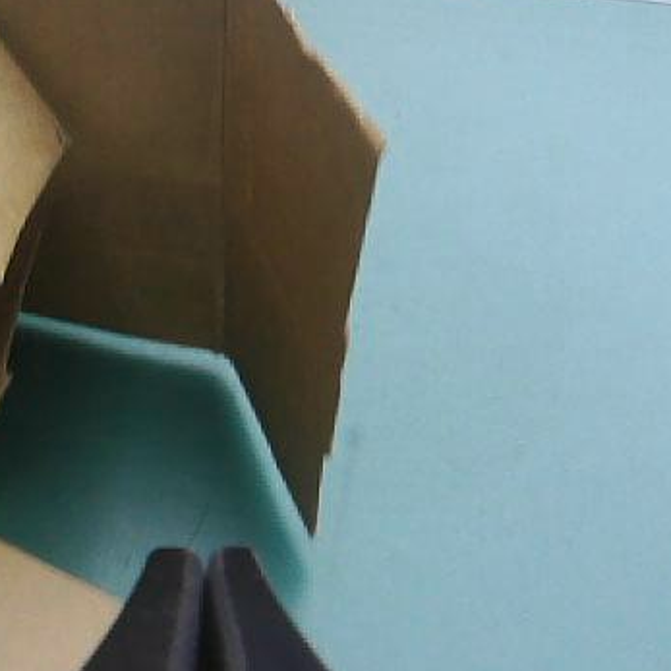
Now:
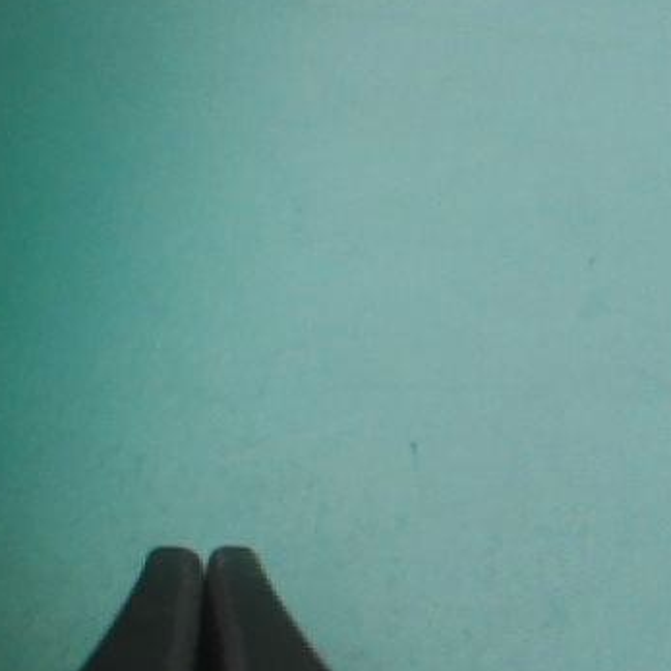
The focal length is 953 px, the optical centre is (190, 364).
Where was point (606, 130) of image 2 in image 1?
[404, 45]
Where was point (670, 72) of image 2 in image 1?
[439, 22]
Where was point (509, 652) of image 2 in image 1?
[363, 260]
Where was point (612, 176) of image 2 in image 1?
[409, 64]
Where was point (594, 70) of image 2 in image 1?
[396, 21]
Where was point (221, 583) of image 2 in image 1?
on the gripper
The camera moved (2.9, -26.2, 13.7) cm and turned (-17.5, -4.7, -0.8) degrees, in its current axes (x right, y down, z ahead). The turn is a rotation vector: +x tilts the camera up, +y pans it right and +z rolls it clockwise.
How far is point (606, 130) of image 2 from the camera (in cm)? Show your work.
In image 1: (404, 45)
Lens distortion: small
With the camera's turn undone = (404, 45) rotated by (17.5, 4.7, 0.8) degrees = (542, -338)
Disparity in y = -338 − 130 = -468 px
Pixels from centre = -338 − 364 = -702 px
Depth = (focal length × move down − pixels from centre × move ahead) ÷ disparity = (953 × (-26.2) − (-702) × 13.7) ÷ (-468) = (-24968.6 − (-9617.4)) ÷ (-468) = -15351.2 ÷ (-468) = 32.8 cm
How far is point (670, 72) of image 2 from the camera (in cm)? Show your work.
In image 1: (439, 22)
Lens distortion: small
With the camera's turn undone = (439, 22) rotated by (17.5, 4.7, 0.8) degrees = (588, -373)
Disparity in y = -373 − 72 = -445 px
Pixels from centre = -373 − 364 = -737 px
Depth = (focal length × move down − pixels from centre × move ahead) ÷ disparity = (953 × (-26.2) − (-737) × 13.7) ÷ (-445) = (-24968.6 − (-10096.9)) ÷ (-445) = -14871.7 ÷ (-445) = 33.4 cm
